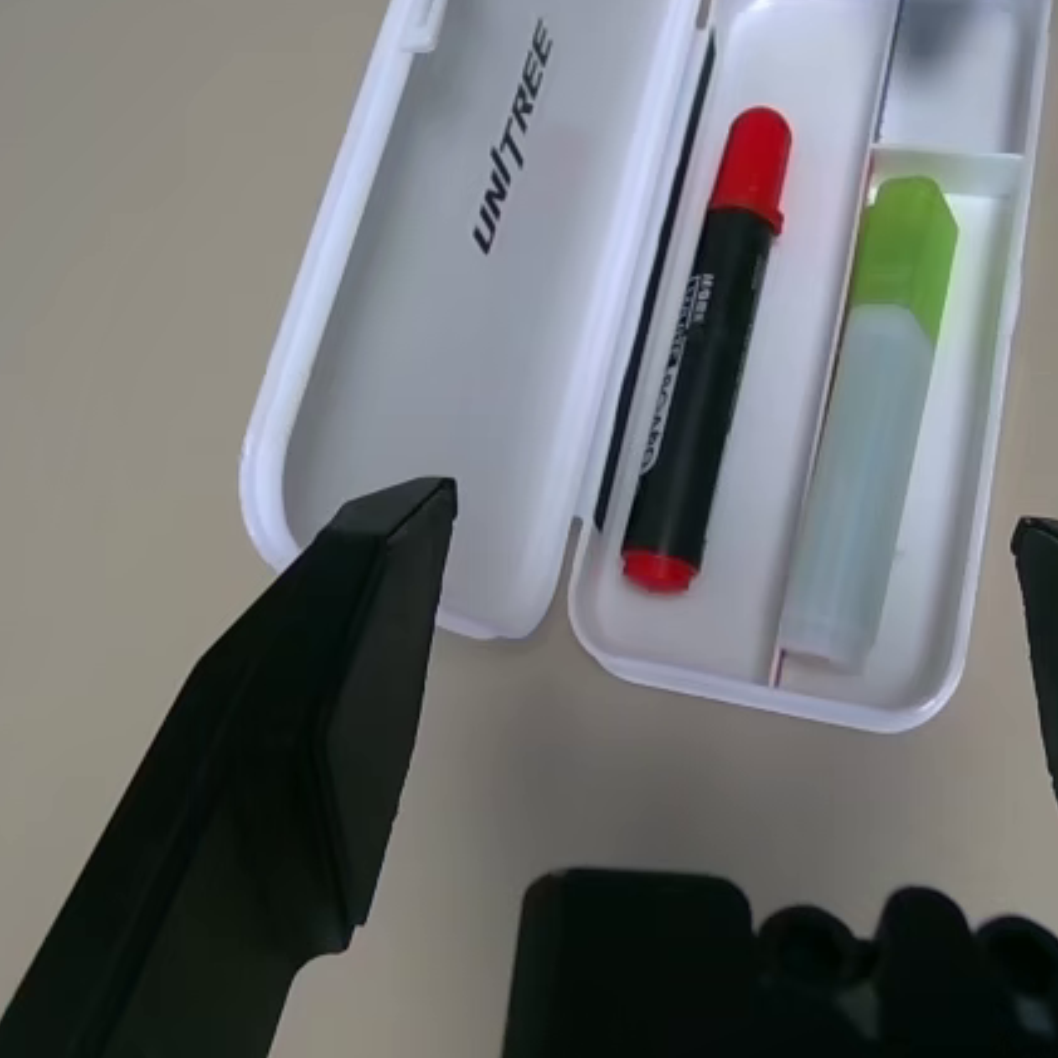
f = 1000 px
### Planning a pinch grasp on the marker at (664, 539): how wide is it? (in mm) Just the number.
17

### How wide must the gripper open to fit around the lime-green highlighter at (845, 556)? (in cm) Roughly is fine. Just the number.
2

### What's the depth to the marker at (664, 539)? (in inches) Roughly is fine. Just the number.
9

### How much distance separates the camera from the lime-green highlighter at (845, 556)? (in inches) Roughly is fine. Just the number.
8

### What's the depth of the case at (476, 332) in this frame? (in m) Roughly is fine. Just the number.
0.20

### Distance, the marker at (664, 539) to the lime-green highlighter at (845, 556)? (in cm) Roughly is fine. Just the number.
4

